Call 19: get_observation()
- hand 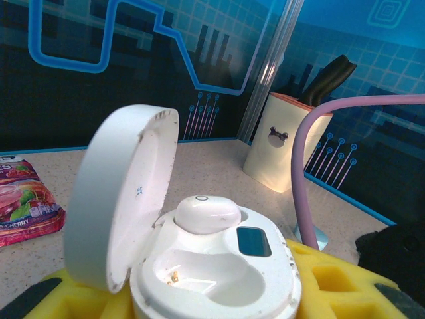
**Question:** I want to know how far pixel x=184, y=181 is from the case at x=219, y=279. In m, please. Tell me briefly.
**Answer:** Somewhere around 0.465 metres.

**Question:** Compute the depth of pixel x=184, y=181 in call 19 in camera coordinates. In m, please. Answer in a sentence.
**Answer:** It's roughly 0.519 metres from the lens.

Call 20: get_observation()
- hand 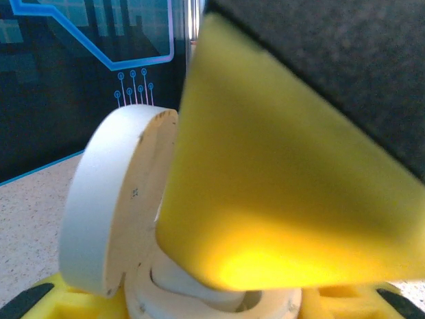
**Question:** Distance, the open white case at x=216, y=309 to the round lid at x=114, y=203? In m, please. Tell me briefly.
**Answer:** Close to 0.029 metres.

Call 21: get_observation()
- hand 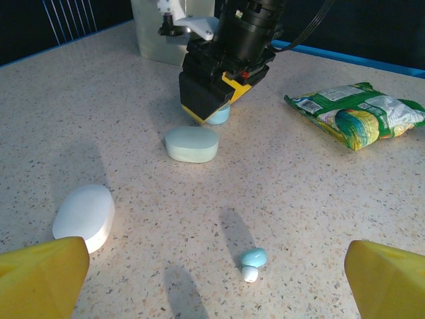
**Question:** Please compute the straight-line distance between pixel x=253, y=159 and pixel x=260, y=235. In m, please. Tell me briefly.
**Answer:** Somewhere around 0.099 metres.

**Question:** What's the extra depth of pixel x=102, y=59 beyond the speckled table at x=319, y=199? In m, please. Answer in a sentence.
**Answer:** The gap is 0.226 metres.

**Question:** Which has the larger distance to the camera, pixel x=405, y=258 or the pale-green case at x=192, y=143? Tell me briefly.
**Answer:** Farther: the pale-green case at x=192, y=143

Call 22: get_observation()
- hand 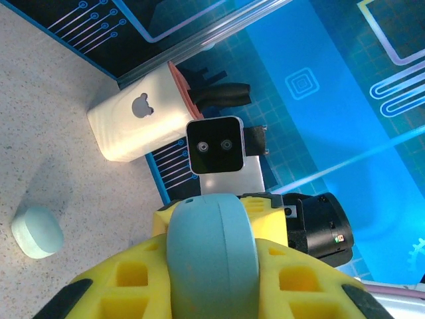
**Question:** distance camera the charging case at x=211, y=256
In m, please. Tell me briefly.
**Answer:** Approximately 0.067 metres.

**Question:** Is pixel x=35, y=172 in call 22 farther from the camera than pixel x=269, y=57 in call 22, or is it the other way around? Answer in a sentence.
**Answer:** Pixel x=269, y=57 in call 22, it's more distant.

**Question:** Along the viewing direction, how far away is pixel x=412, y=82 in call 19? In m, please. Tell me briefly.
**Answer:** Looks like 0.635 metres.

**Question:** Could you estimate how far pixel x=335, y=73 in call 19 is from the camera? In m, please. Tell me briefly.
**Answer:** About 0.548 metres from the camera.

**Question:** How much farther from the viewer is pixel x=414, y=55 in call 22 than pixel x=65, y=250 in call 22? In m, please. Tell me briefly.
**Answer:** By about 0.322 metres.

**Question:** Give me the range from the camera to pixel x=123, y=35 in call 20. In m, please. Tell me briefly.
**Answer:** Around 0.595 metres.

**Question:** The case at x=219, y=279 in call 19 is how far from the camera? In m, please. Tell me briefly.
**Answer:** Around 0.058 metres.

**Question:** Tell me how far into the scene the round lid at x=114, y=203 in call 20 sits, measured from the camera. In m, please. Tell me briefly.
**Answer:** 0.043 metres or so.

